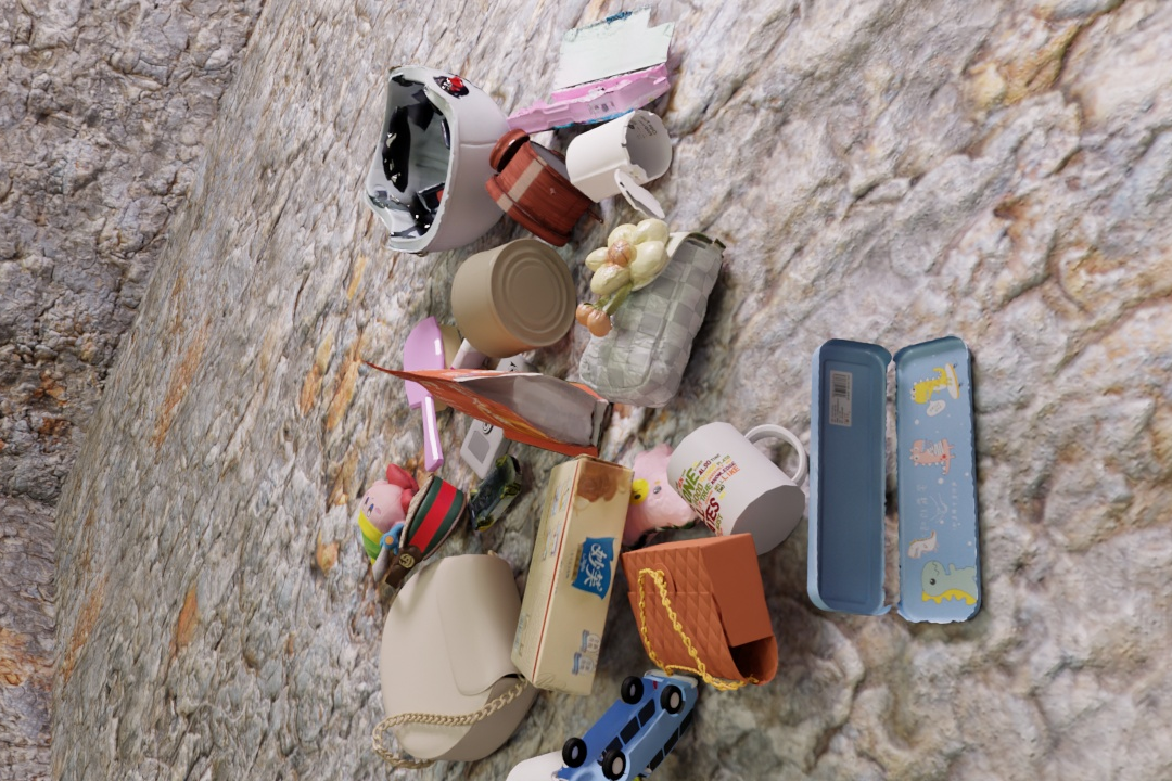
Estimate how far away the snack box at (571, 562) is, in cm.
94.9
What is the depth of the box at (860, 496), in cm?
73.0
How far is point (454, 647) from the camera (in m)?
1.052
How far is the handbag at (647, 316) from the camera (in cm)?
95.4
